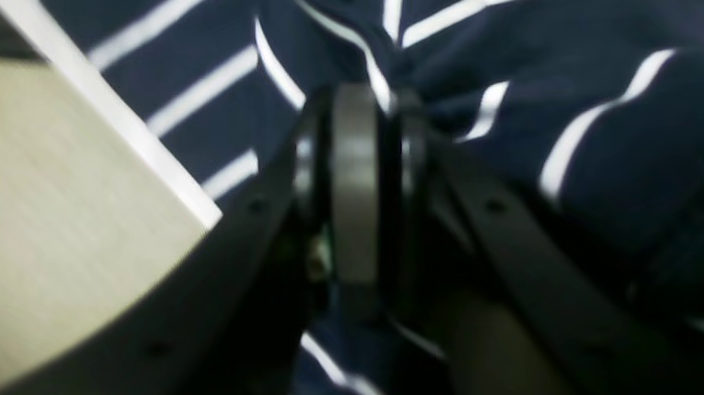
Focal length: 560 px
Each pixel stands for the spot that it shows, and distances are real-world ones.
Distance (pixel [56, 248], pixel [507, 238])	1.228 m
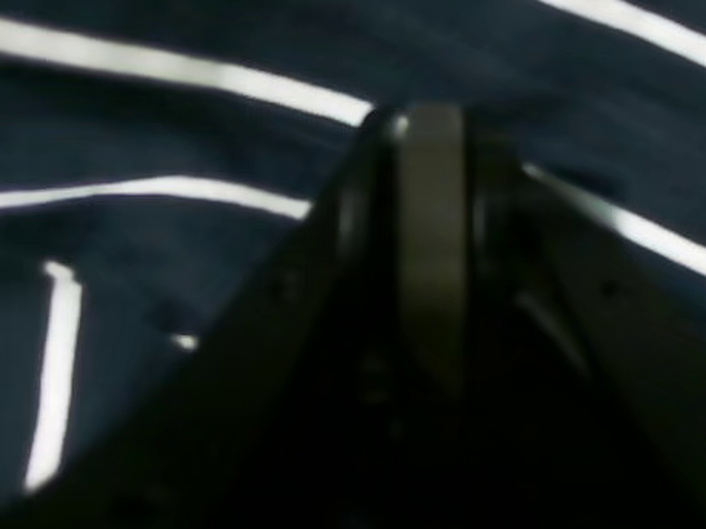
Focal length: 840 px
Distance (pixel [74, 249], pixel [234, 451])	0.074 m
